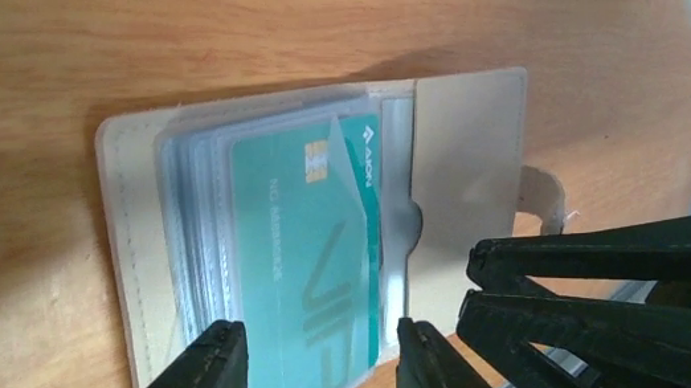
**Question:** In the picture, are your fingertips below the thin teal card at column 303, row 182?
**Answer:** yes

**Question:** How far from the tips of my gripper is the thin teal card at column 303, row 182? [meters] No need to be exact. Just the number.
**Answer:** 0.05

